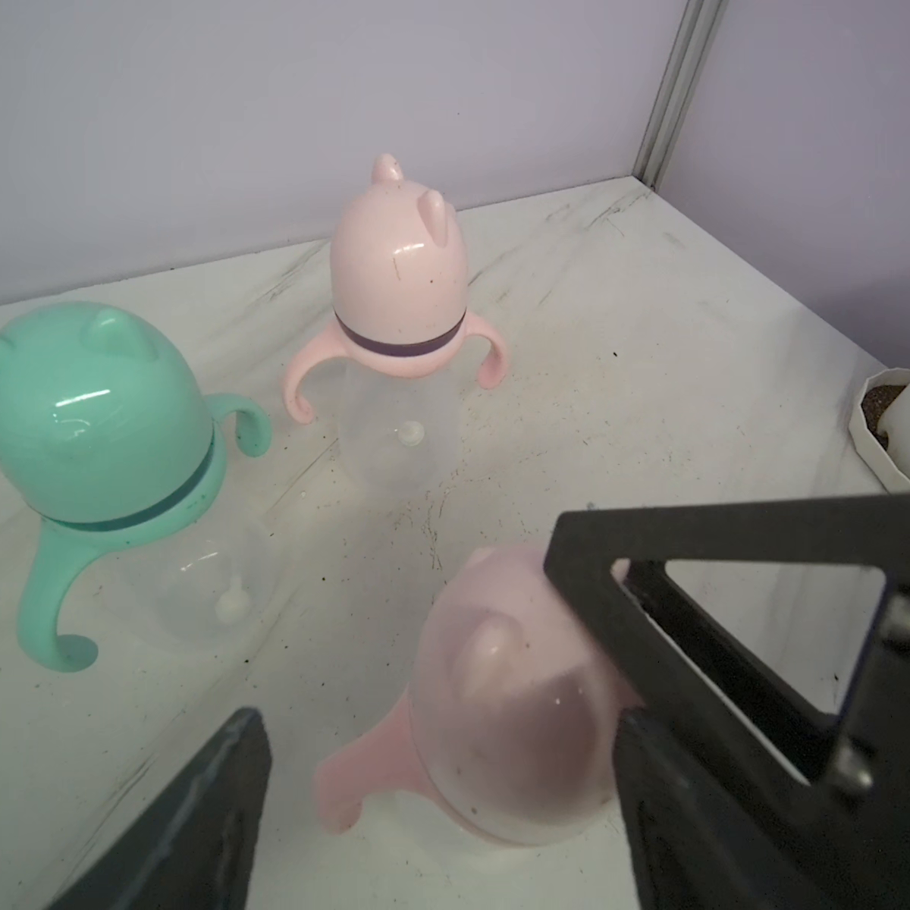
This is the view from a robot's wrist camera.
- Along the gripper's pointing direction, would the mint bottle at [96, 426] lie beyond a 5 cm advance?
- yes
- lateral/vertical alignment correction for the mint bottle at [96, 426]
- left 11.1 cm and up 2.1 cm
